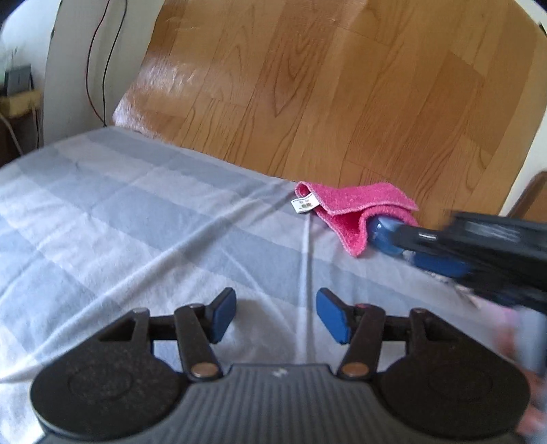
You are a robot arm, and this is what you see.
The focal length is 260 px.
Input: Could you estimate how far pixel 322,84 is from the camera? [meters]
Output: About 0.339 meters.
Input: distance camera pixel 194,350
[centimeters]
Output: Depth: 6.6 centimeters.
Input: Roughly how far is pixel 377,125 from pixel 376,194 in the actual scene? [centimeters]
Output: Straight line: 13.6 centimeters.
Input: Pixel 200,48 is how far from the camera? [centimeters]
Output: Maybe 32.5 centimeters.
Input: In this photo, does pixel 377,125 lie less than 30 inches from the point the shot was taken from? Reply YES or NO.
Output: YES.
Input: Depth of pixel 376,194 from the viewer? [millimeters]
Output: Estimated at 306 millimeters.
